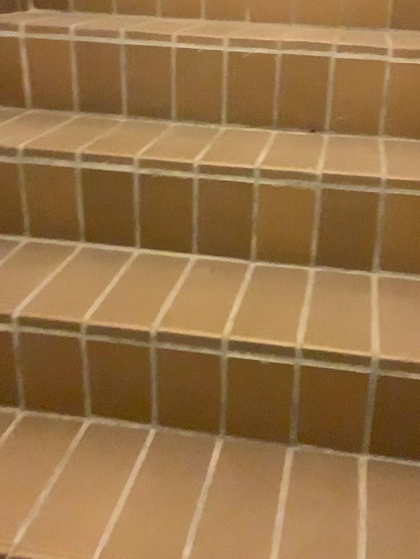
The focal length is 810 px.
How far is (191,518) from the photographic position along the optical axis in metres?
1.09

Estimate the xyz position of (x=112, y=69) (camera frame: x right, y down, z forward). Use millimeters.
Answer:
(-198, -426, 1613)

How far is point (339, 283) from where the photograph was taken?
4.46 feet

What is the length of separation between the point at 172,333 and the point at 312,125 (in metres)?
0.61

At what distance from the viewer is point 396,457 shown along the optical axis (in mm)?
1212

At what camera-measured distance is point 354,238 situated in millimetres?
1379

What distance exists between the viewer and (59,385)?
4.16 ft

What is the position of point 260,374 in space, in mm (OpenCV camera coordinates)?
(72, 137, 1189)

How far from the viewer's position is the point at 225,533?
42.1 inches

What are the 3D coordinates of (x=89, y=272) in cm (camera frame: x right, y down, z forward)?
(-20, -1, 138)

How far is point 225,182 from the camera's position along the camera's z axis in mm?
1364

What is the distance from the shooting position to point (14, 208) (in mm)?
1469

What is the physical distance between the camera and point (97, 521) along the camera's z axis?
1075 mm

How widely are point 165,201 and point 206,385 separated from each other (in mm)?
357

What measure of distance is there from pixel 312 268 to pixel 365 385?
0.99ft
